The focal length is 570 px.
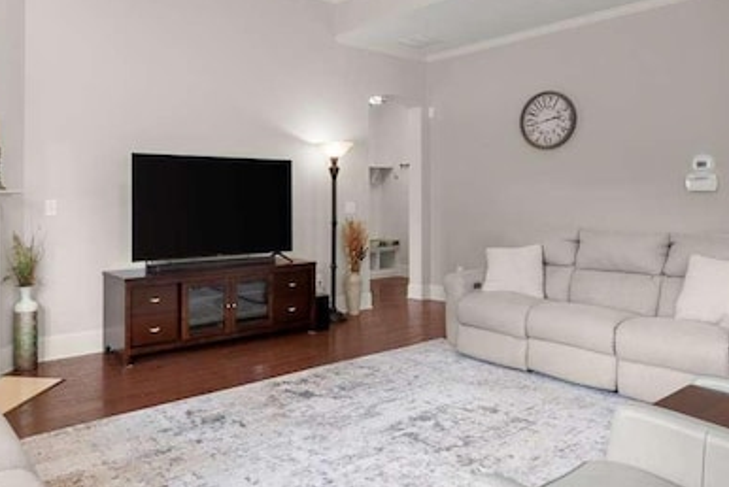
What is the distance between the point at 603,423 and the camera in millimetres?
3258

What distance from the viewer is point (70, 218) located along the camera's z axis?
4.01 meters

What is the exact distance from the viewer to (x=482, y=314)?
4.19 metres

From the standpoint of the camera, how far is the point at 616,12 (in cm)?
514

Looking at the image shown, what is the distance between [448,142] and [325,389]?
148 inches

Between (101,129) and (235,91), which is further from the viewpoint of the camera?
(235,91)

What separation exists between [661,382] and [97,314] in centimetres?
376

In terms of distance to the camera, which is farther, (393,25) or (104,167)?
(393,25)

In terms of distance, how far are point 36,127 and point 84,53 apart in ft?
2.15

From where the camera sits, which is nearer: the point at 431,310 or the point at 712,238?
the point at 712,238

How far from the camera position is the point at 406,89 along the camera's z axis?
21.1ft

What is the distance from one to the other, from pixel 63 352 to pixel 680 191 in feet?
16.5

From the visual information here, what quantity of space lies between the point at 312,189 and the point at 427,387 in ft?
8.16

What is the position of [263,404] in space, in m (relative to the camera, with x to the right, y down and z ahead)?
(-0.59, 0.91, 3.33)

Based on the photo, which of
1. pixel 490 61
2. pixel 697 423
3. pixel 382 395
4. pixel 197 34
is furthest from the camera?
pixel 490 61

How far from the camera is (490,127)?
6.15m

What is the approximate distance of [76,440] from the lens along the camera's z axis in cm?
277

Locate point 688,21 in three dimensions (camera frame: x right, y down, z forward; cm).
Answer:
(261, -182, 482)

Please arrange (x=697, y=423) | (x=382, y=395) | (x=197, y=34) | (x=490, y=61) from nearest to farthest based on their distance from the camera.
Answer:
(x=697, y=423), (x=382, y=395), (x=197, y=34), (x=490, y=61)

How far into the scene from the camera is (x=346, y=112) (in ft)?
19.0

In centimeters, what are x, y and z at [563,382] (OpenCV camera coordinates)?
(125, 87, 392)

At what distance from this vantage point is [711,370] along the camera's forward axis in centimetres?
338

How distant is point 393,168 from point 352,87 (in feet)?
10.5
